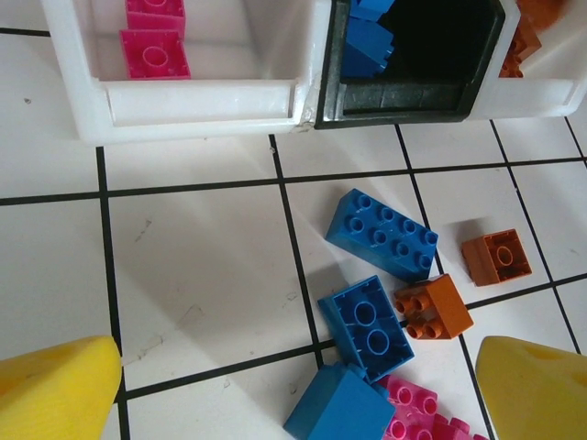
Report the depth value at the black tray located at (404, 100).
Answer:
22.7cm
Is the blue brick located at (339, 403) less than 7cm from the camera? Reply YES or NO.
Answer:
NO
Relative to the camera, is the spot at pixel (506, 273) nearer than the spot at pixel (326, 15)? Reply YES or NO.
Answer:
NO
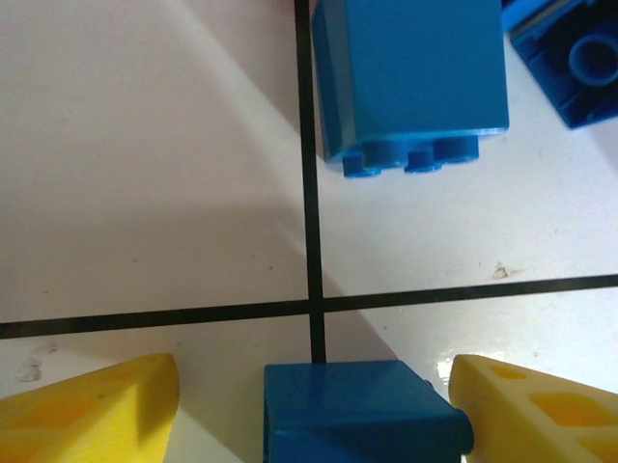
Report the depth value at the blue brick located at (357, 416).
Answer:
6.8cm
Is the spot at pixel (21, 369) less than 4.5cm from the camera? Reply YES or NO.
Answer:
NO
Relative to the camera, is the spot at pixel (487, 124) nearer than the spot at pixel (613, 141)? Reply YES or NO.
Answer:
YES
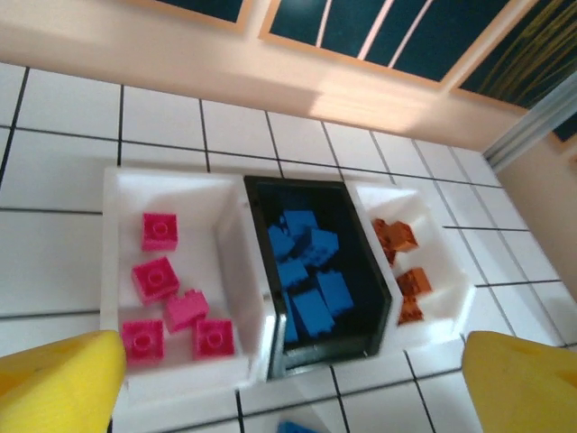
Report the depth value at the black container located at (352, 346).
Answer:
33.1cm
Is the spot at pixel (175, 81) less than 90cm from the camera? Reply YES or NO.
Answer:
YES
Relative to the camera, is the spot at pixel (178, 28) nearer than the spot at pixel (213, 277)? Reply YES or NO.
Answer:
NO
